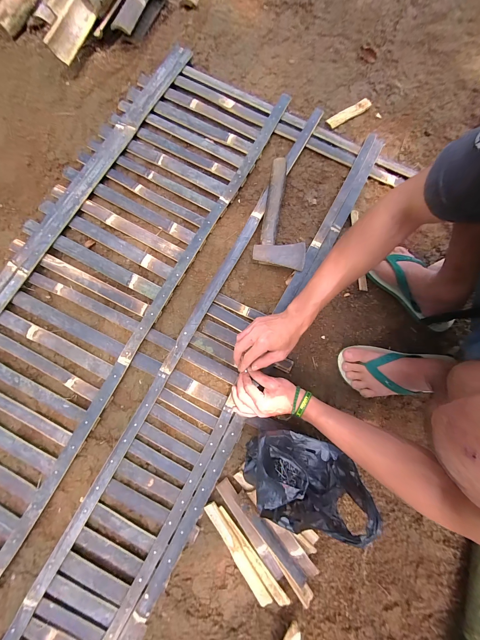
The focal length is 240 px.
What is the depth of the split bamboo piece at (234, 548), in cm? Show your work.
Endpoints: (208, 504), (269, 604)
Real size ≈ 22.7 cm
Apparent size = √((269 − 208)² + (604 − 504)²) = 117 px
Distance from the camera = focal length × real size ÷ apparent size = 240 × 22.7 ÷ 117 = 46.6 cm
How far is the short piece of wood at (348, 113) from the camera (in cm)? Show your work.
Endpoints: (327, 126), (370, 101)
Real size ≈ 14.1 cm
Apparent size = √((370 − 327)² + (126 − 101)²) = 50 px
Distance from the camera = focal length × real size ÷ apparent size = 240 × 14.1 ÷ 50 = 67.7 cm
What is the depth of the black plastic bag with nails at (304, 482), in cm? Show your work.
Endpoints: (243, 471), (380, 515)
Real size ≈ 25.8 cm
Apparent size = √((380 − 243)² + (515 − 471)²) = 144 px
Distance from the camera = focal length × real size ÷ apparent size = 240 × 25.8 ÷ 144 = 43.0 cm
